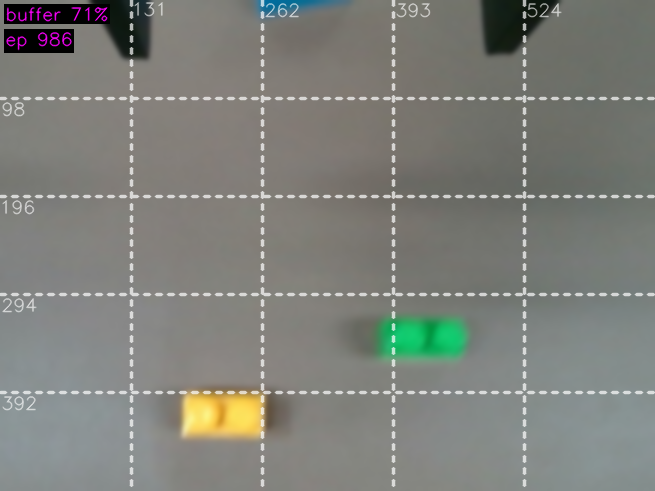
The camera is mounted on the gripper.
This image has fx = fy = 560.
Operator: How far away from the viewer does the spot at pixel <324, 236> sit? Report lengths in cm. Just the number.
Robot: 50.3
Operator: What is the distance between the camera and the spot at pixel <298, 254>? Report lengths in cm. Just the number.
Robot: 49.7
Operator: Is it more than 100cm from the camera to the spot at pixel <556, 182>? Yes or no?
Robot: no
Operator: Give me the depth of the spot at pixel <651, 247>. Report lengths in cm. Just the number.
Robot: 53.0
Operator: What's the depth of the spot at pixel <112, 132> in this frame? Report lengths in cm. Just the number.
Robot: 50.6
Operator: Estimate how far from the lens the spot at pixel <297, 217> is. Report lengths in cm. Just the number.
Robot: 50.5
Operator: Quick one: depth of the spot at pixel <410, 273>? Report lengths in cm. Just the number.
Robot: 50.3
